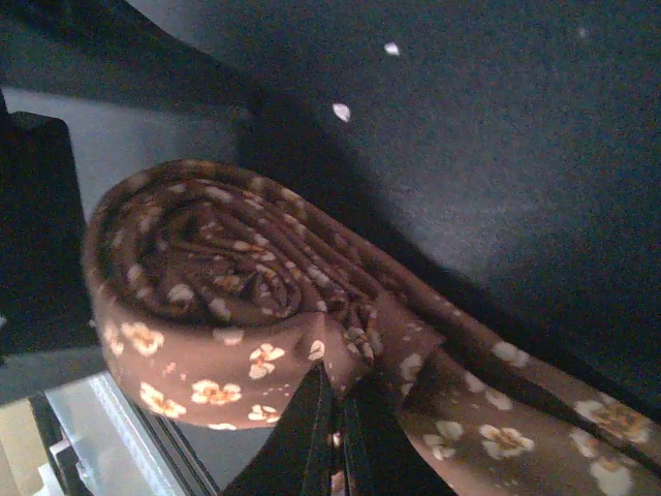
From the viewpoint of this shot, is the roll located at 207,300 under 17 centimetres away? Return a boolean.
True
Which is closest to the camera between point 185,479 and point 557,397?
Point 557,397
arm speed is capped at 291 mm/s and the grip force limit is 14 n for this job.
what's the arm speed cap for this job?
the arm speed is capped at 291 mm/s.
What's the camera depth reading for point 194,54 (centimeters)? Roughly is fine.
About 10 centimetres
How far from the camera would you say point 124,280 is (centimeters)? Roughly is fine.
About 9 centimetres
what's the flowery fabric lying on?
a dark grey surface
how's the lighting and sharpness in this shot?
dim, grainy and a bit soft
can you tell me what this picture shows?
a close-up of a partly rolled brown cloth with pale flowers on a dark surface, with black gripper parts around and in front of it.
